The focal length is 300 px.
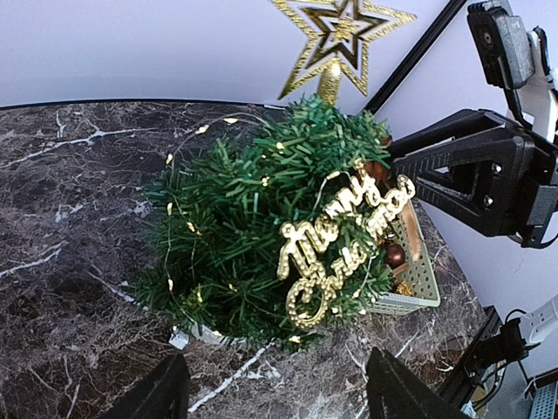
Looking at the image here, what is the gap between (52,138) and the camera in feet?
1.23

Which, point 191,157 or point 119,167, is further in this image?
point 191,157

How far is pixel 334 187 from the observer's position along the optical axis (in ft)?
0.49

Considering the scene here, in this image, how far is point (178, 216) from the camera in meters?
0.18

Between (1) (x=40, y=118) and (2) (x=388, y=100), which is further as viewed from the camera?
(2) (x=388, y=100)

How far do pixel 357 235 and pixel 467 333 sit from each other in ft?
2.05

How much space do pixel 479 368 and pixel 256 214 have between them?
2.168 ft

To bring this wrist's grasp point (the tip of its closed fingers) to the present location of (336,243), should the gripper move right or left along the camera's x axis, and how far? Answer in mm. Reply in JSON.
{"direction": "right", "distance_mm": 30}

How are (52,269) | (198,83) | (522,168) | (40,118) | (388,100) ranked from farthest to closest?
(388,100)
(198,83)
(40,118)
(52,269)
(522,168)

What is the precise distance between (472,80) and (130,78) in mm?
845

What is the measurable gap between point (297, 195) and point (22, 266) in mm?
337

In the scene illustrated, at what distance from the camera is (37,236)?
29.2cm

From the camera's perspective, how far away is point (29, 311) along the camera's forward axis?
24.2cm

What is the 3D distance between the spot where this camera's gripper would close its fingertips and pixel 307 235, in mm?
65

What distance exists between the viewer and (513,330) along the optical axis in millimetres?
433

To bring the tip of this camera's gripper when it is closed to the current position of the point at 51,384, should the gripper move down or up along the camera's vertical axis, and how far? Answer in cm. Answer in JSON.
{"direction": "down", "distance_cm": 12.5}

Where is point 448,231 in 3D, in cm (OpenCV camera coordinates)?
(51.9, 6.2, 77.4)

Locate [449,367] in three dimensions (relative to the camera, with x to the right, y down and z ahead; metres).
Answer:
(0.349, 0.308, 0.461)

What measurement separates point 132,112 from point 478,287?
3.167ft

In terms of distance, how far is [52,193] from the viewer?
1.088 feet

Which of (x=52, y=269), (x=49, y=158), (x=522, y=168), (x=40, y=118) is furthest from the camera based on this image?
(x=40, y=118)

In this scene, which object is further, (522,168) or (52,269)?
(52,269)

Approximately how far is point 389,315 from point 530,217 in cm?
39.1

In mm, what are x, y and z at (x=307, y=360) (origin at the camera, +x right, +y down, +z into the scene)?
(47, 200, 363)

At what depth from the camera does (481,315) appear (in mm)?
608

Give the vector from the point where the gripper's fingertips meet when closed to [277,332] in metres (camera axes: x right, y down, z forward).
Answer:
(0.001, 0.021, 0.082)

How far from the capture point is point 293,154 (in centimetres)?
14.8
